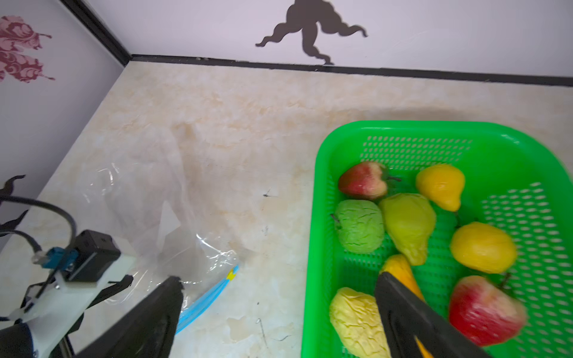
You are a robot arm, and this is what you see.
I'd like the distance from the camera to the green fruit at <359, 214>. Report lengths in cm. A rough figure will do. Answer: The depth is 26 centimetres.
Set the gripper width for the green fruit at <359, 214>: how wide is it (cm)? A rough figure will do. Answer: Around 6 centimetres across.
